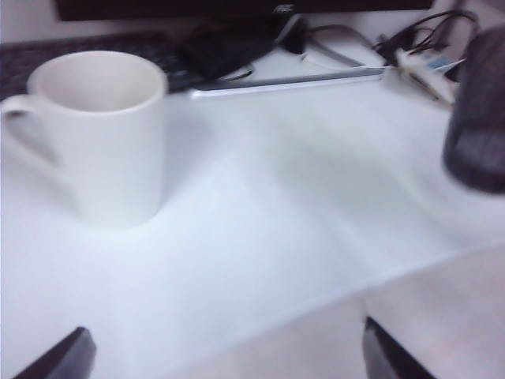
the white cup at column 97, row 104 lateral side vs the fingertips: Left
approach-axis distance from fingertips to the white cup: 0.23m
